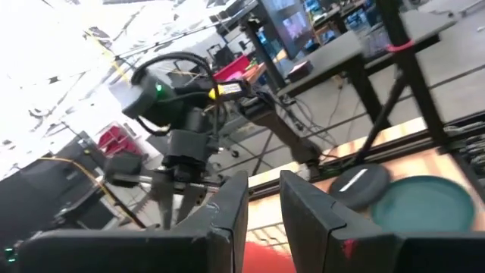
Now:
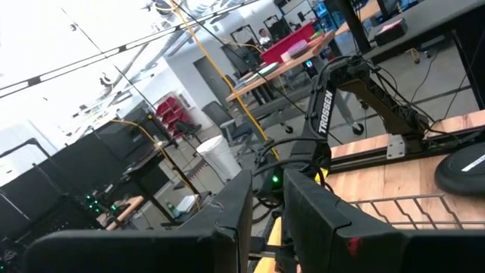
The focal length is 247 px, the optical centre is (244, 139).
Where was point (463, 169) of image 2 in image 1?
[340, 190]
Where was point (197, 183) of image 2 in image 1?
[144, 217]
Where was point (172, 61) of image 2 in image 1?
[115, 89]
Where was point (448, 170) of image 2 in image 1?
[333, 191]
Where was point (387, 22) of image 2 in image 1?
[301, 60]
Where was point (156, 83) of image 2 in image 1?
[97, 112]
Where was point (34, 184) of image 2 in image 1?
out of view
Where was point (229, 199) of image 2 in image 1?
on the gripper
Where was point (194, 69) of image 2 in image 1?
hidden
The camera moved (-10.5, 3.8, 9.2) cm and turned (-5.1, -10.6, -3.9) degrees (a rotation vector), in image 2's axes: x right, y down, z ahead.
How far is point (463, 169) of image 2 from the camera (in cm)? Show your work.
Match in image 1: (340, 190)
Lens distortion: small
Corrected for the turn = (340, 190) rotated by (5.1, 10.6, 3.9) degrees = (392, 180)
Parallax in x = 392 - 463 = -71 px
Pixels from centre = 392 - 244 = 148 px
Depth = (focal length · move right - pixels from centre · move ahead) / parallax = (247 · (-10.5) - 148 · 9.2) / (-71) = (-2593.5 - 1361.6) / (-71) = -3955.1 / (-71) = 55.7 cm
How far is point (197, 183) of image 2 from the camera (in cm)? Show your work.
Match in image 1: (144, 217)
Lens distortion: small
Corrected for the turn = (144, 217) rotated by (5.1, 10.6, 3.9) degrees = (192, 185)
Parallax in x = 192 - 197 = -5 px, too small to triangulate
Estimated depth ≈ 404.8 cm
